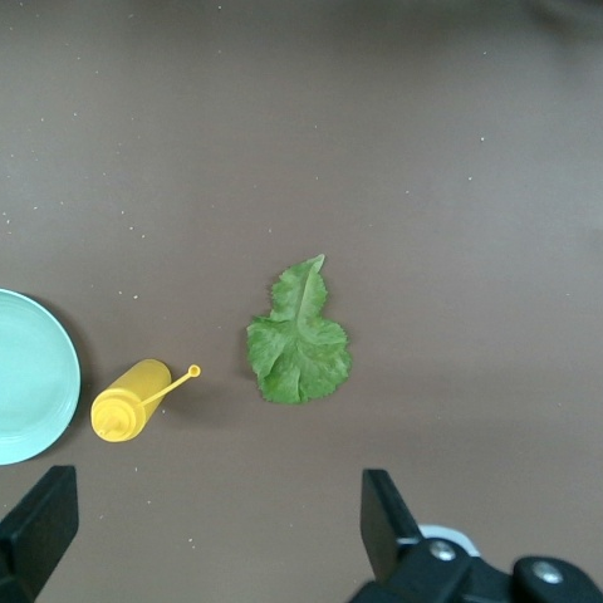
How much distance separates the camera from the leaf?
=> 0.534 m.
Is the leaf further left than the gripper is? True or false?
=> False.
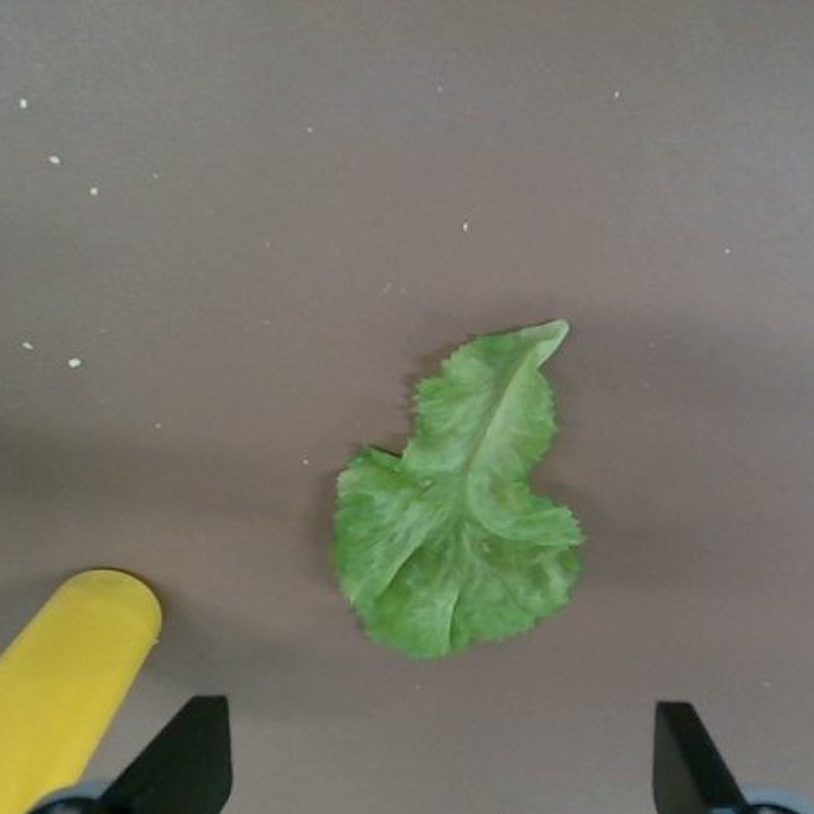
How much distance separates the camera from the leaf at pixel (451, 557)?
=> 0.327 m.
